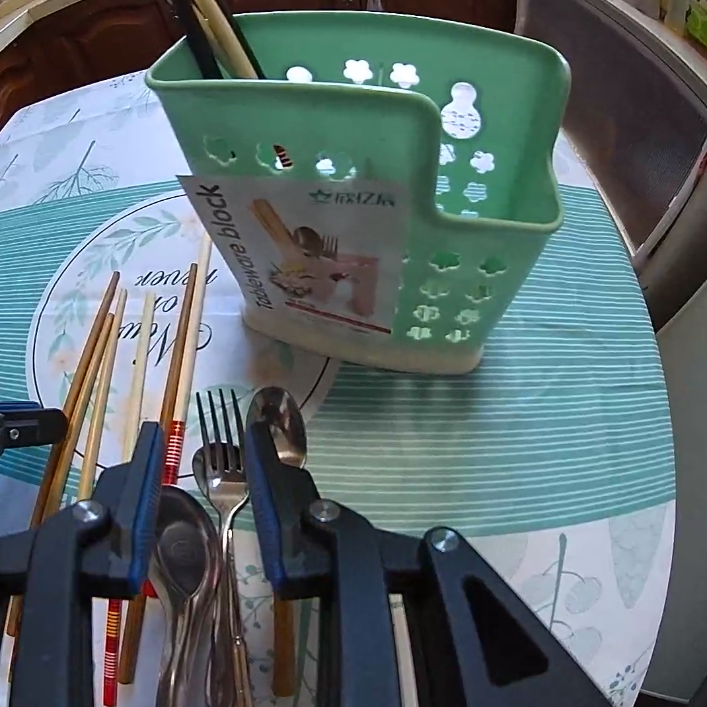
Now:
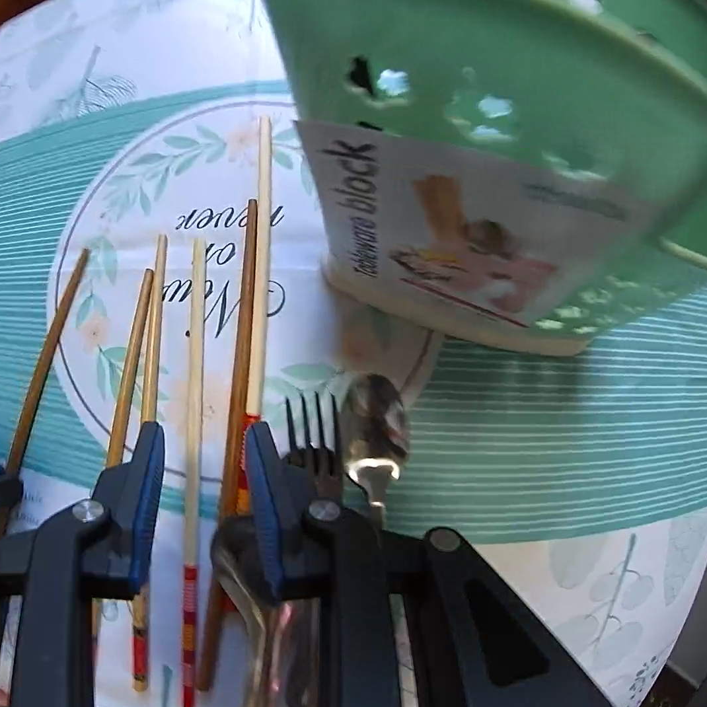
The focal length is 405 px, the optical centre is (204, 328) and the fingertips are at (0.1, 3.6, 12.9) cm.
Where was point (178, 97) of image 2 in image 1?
[150, 186]
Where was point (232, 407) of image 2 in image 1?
[162, 418]
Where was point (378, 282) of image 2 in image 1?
[274, 313]
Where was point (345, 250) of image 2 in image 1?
[244, 284]
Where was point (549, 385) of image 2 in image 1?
[443, 398]
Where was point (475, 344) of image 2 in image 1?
[368, 367]
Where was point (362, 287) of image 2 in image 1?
[266, 321]
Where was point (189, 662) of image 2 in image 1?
[112, 653]
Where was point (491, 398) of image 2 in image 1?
[385, 410]
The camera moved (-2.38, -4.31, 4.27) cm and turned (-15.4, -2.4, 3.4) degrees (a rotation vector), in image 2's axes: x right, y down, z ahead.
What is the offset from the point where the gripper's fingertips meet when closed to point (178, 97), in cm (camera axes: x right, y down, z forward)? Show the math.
Same point in image 1: (150, 186)
Lens distortion: too large to triangulate
Depth ≈ 23.0 cm
Right of the camera ≈ -1.7 cm
Down from the camera ≈ -14.8 cm
Offset = (right, down, depth) - fingertips = (-1.7, -14.8, 23.0) - (0.1, 3.6, 12.9) = (-1.8, -18.4, 10.1) cm
Between the fingers? no
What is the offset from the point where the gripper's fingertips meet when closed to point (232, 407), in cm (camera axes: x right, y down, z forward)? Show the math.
Same point in image 1: (162, 418)
Lens distortion: small
Without the rotation = (162, 418) rotated by (15.4, 2.4, -3.4) degrees = (182, 309)
Disparity in y = 309 - 407 = -98 px
Pixels from centre = 309 - 328 = -19 px
Depth = (focal length × move down - pixels from centre × move ahead) / disparity = (405 × (-4.31) - (-19) × 4.27) / (-98) = (-1745.55 - (-81.13)) / (-98) = -1664.42 / (-98) = 17.0 cm
Right of the camera = (x - centre x) × depth / focal length = (232 - 204) × 17.0 / 405 = 1.2 cm
Down from the camera = (y - centre y) × depth / focal length = (407 - 328) × 17.0 / 405 = 3.3 cm
Offset = (right, down, depth) - fingertips = (1.2, 3.3, 17.0) - (0.1, 3.6, 12.9) = (1.1, -0.3, 4.1) cm
Between the fingers? no
